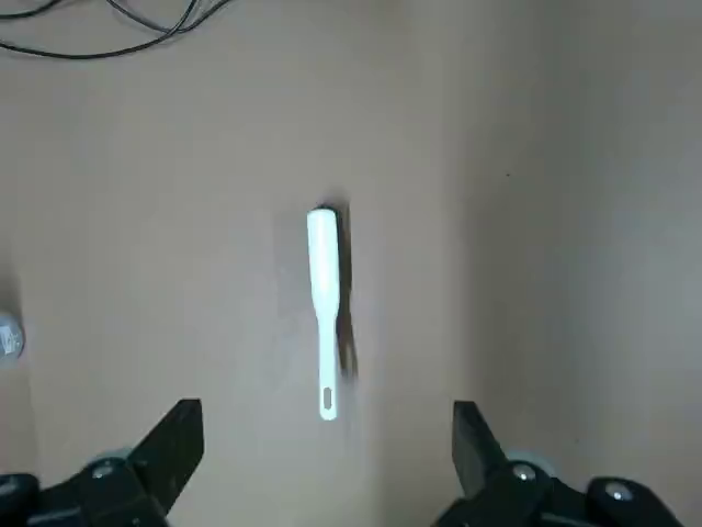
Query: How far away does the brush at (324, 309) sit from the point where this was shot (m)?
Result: 0.568 meters
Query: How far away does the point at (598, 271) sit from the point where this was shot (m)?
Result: 0.590 meters
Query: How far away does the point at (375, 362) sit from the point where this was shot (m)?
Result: 0.628 meters
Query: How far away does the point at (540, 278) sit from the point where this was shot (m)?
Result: 0.598 meters
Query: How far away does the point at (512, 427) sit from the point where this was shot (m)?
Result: 0.621 meters
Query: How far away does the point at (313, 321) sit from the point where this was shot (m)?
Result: 0.630 meters
